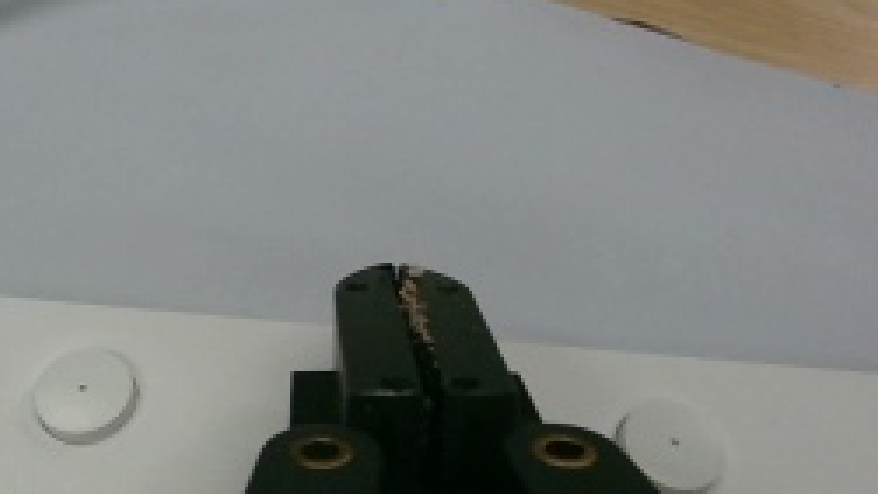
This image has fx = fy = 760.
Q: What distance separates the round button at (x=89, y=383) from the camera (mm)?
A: 111 mm
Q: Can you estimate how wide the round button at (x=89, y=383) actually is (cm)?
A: 1.5 cm
